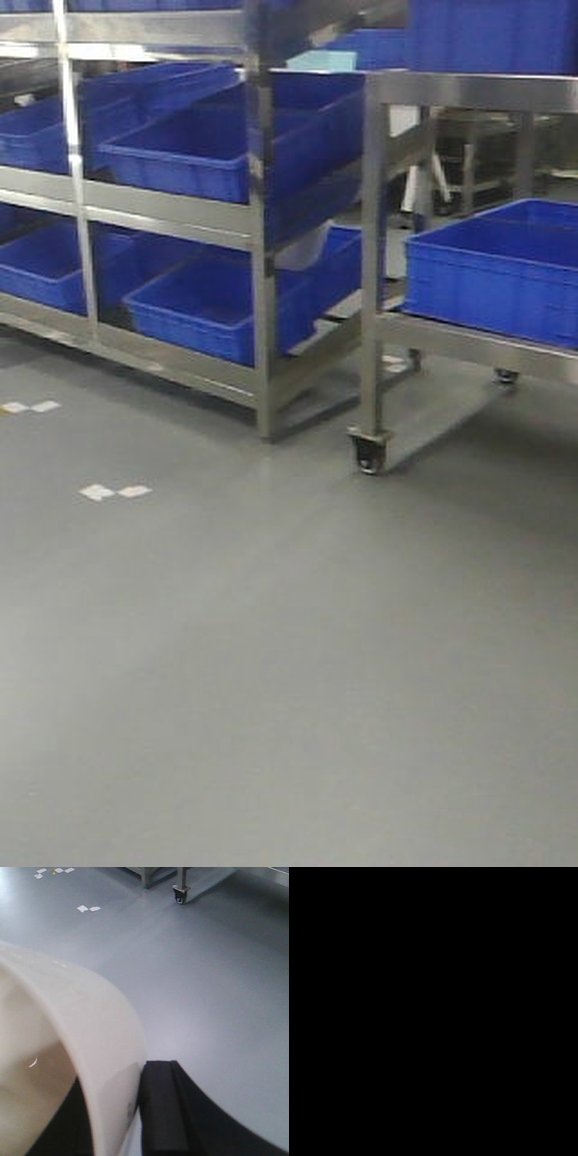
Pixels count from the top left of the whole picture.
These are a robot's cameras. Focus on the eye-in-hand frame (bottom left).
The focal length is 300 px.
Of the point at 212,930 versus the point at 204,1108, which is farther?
the point at 212,930

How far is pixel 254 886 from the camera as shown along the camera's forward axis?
1.809 m

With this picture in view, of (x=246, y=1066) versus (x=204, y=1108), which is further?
(x=246, y=1066)

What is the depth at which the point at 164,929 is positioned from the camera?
1.628 m

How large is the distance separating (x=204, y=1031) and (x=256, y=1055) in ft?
0.675

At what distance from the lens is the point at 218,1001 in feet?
4.277

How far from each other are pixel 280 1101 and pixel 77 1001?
1071 millimetres

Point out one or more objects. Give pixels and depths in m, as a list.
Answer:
- white bin (27,1018): 0.176 m
- grey floor (225,975): 1.391 m

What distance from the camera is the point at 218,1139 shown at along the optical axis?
74 millimetres

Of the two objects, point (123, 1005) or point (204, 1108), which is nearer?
point (204, 1108)

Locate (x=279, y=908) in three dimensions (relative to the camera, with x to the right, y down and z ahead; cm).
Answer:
(73.9, -56.9, 166.5)

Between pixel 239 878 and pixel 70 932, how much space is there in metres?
1.102

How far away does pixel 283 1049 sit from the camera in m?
1.150

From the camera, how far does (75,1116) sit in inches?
3.19

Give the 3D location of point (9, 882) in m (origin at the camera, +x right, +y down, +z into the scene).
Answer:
(-0.959, -0.919, 2.053)

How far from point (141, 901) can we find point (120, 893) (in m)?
0.172

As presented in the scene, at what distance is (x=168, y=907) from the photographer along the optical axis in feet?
5.733

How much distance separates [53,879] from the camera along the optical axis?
2.036 metres
